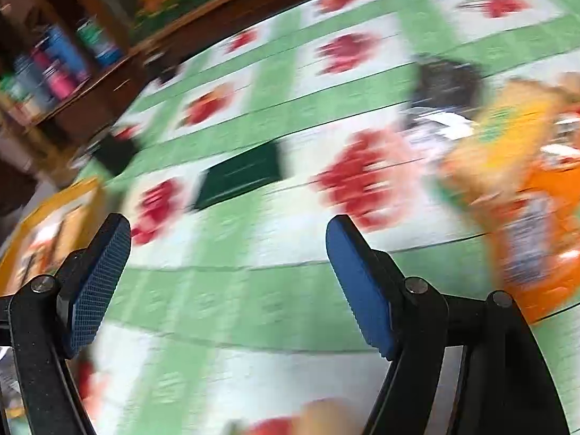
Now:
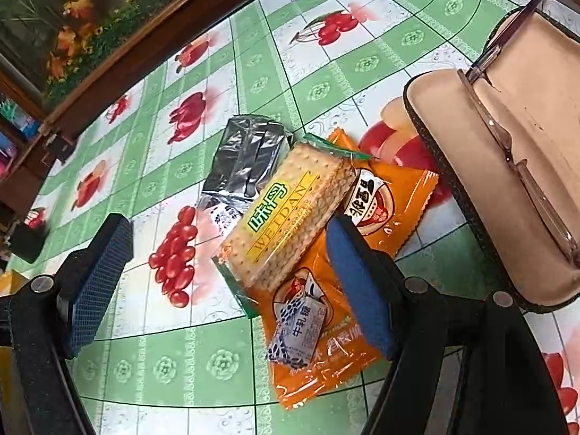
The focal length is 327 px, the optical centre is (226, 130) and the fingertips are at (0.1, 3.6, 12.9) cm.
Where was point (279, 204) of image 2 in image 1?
[510, 123]
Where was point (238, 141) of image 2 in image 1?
[446, 69]
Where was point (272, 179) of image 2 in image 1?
[486, 108]
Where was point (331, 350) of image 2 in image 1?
[561, 265]
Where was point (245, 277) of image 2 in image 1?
[481, 189]
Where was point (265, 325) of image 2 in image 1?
[493, 243]
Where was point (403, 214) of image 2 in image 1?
out of view
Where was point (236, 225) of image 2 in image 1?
[457, 143]
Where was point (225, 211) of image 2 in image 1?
[428, 134]
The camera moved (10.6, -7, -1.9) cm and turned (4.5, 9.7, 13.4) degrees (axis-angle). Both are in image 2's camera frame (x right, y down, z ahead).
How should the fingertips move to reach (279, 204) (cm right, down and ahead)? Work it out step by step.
In image 1: (510, 123)
Lens distortion: too large to triangulate
Depth ≈ 18.2 cm
Right of the camera = (x - centre x) · depth / focal length = (279 - 226) · 18.2 / 327 = 2.9 cm
Down from the camera = (y - centre y) · depth / focal length = (204 - 130) · 18.2 / 327 = 4.1 cm
From the fingertips = (right, down, depth) - fingertips = (2.9, 4.1, 18.2) - (0.1, 3.6, 12.9) = (2.8, 0.5, 5.3) cm
Would closing now pinch that exact spot? no
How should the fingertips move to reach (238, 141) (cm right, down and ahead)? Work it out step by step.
In image 1: (446, 69)
Lens distortion: too large to triangulate
Depth ≈ 26.3 cm
Right of the camera = (x - centre x) · depth / focal length = (238 - 226) · 26.3 / 327 = 1.0 cm
Down from the camera = (y - centre y) · depth / focal length = (141 - 130) · 26.3 / 327 = 0.9 cm
From the fingertips = (right, down, depth) - fingertips = (1.0, 0.9, 26.3) - (0.1, 3.6, 12.9) = (0.9, -2.7, 13.4) cm
Would closing now pinch that exact spot? no
